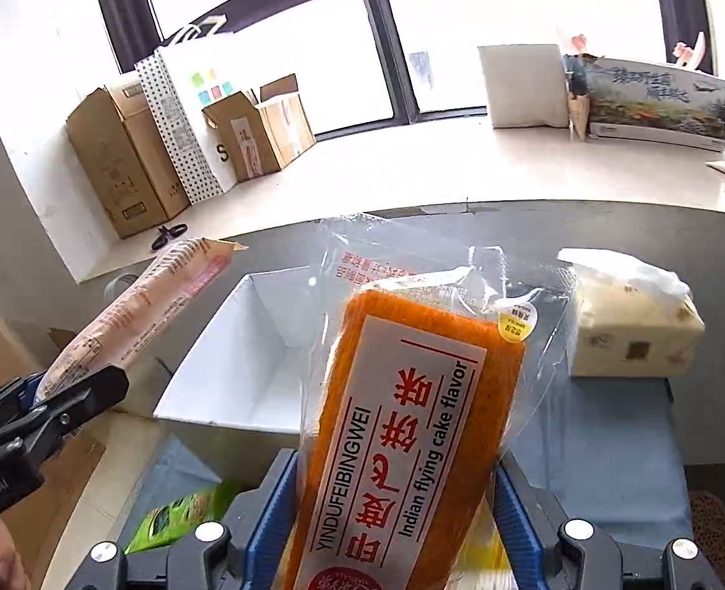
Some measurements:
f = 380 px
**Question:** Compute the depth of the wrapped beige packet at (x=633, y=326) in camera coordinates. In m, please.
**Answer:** It's roughly 0.275 m from the lens.

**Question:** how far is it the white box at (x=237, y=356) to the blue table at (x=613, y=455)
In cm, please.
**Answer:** Straight line: 39.7 cm.

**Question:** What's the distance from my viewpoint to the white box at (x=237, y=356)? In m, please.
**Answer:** Maybe 0.410 m.

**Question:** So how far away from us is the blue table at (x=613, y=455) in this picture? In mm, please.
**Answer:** Around 255 mm.

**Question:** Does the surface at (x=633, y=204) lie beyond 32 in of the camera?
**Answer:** no

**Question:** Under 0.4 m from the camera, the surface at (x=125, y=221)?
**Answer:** no

